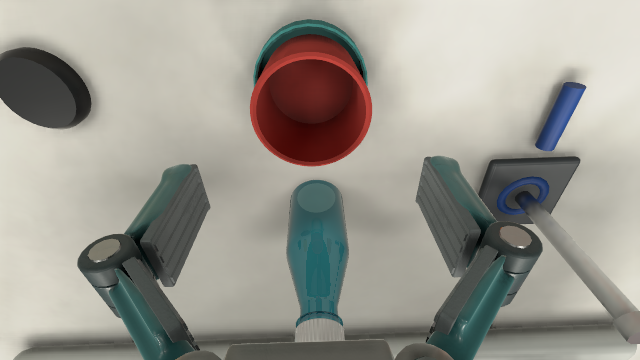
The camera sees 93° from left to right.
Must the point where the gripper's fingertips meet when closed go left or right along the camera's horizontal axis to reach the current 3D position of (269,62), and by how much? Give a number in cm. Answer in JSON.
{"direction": "left", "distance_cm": 2.9}

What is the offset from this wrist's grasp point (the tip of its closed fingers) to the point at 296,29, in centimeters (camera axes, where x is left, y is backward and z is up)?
(1.3, -7.8, 10.7)

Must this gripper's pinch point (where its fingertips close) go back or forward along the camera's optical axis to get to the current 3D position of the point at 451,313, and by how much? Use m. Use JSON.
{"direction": "back", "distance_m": 0.064}

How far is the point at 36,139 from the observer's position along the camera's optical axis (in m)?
0.281

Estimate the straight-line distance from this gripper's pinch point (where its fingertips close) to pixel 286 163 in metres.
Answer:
0.171

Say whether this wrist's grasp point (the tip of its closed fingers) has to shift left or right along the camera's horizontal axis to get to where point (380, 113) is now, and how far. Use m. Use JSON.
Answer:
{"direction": "right", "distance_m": 0.058}

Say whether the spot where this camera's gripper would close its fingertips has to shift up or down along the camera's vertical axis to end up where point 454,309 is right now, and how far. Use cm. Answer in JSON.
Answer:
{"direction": "down", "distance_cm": 3.0}

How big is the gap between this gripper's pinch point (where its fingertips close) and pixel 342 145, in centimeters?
9.3

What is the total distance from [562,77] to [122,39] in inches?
14.16

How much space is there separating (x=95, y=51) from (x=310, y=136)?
18.0 cm

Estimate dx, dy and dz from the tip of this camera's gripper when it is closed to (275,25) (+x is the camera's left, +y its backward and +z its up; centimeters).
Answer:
(3.0, -9.3, 11.8)

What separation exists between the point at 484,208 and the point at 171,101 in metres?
0.256

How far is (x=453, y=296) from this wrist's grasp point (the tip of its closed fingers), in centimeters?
7.6

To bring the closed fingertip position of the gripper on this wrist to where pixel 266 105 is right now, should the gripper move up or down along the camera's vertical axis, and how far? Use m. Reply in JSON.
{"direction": "up", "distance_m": 0.058}

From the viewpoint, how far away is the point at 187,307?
1.476ft

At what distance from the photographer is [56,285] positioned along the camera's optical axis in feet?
1.349

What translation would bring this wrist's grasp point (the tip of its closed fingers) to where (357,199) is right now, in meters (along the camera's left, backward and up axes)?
(-0.045, -0.197, -0.021)

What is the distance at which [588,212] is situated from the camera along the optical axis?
1.162ft

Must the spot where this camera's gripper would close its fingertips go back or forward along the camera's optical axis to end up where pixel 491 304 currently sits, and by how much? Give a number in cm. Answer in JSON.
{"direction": "back", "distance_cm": 5.5}

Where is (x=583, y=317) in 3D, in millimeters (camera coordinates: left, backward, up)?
(-430, -495, -224)
